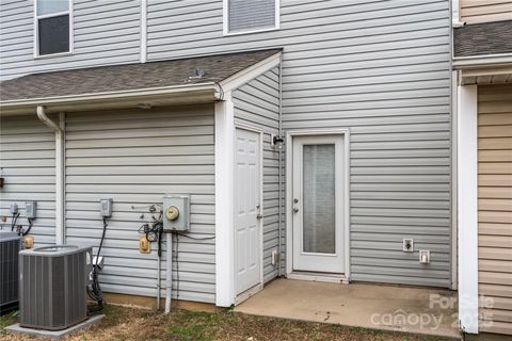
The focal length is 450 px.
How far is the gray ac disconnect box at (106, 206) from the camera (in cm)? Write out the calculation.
Edges: (106, 198), (106, 217)
Real span ≈ 23.8 cm
Span in pixels = 217 − 198 = 19 px
Distance from the camera = focal length × real span ÷ span in pixels = 450 × 23.8 ÷ 19 = 563.7 cm
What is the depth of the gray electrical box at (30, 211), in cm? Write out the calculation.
Edges: (31, 201), (31, 219)
Real span ≈ 24.1 cm
Span in pixels = 219 − 201 = 18 px
Distance from the camera = focal length × real span ÷ span in pixels = 450 × 24.1 ÷ 18 = 602.5 cm
